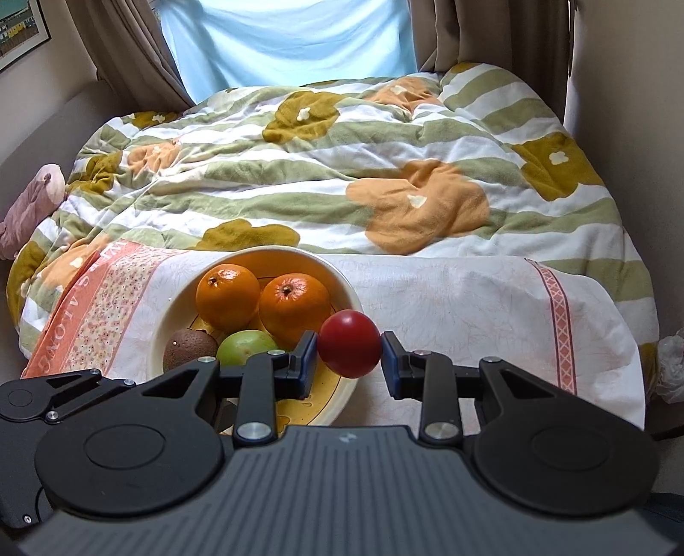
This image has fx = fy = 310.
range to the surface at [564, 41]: 72.0 cm
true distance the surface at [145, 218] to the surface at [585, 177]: 114.3 cm
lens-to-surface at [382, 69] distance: 120.0 cm
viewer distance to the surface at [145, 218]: 80.6 cm
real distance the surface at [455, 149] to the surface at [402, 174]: 13.6 cm
